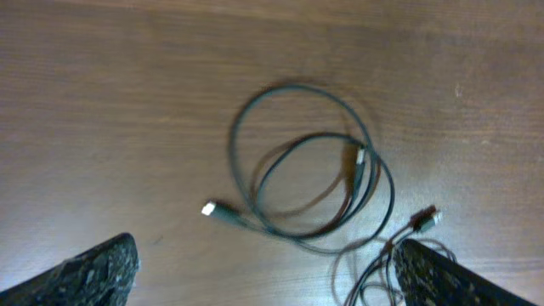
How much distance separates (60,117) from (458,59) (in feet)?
1.164

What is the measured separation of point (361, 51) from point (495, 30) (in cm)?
14.2

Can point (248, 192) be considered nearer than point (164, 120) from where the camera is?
No

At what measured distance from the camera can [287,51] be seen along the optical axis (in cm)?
23.4

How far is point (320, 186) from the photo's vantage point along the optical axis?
0.868ft

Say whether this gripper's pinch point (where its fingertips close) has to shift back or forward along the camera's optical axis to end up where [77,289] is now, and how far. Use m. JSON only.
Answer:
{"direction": "back", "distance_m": 0.030}

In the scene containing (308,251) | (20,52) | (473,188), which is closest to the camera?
(20,52)

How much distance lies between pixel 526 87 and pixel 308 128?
23.9 cm

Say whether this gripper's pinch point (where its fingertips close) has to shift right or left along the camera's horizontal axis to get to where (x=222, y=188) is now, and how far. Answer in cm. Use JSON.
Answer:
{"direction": "left", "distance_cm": 4.4}

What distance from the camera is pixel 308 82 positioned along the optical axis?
0.242 metres

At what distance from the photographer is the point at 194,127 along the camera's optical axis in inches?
9.16

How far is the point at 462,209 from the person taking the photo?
30.1 cm

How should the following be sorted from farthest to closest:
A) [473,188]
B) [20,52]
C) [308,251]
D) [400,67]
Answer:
[473,188]
[308,251]
[400,67]
[20,52]

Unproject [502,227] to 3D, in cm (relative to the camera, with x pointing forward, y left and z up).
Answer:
(31.8, -26.8, -8.6)

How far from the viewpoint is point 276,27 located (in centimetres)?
22.8

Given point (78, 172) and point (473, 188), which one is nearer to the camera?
point (78, 172)

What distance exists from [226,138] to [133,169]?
8.2cm

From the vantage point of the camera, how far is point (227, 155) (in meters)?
0.242

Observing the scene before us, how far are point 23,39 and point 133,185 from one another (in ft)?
0.432

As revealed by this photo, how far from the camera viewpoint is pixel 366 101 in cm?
25.6

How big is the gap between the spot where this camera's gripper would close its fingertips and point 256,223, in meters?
0.169

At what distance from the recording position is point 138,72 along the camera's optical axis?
21.6 cm

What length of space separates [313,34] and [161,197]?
0.192 metres

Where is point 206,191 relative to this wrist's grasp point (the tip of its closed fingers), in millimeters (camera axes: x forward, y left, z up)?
(150, 58, 0)

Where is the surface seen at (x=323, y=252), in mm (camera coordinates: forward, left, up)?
(280, -51, -101)

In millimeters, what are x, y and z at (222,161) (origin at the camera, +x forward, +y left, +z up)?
(242, 44, -7)

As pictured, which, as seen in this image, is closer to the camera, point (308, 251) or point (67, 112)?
point (67, 112)
